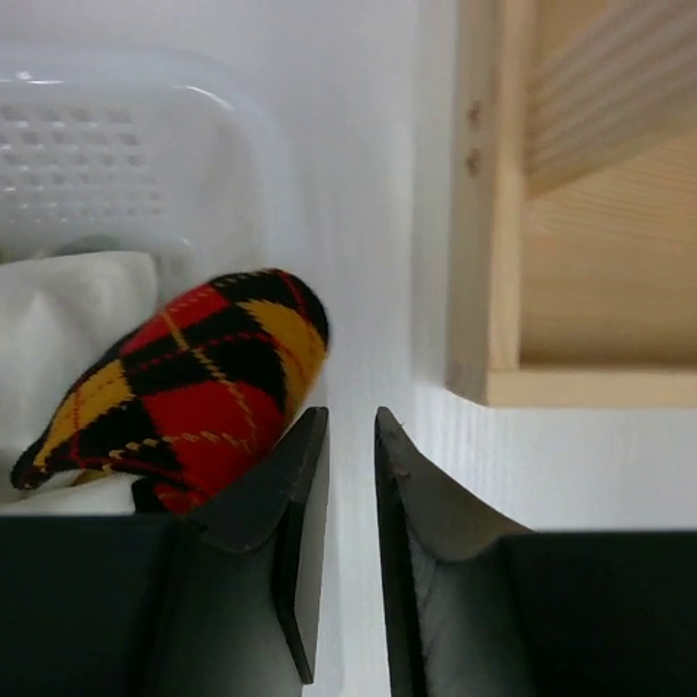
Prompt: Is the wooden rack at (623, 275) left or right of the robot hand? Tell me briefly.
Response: Right, judging by the image.

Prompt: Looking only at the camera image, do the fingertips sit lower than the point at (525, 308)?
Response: Yes.

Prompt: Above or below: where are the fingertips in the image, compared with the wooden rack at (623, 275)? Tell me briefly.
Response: In the image, the fingertips are below the wooden rack at (623, 275).

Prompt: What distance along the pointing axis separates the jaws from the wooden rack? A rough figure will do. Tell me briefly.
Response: Roughly 0.14 meters.

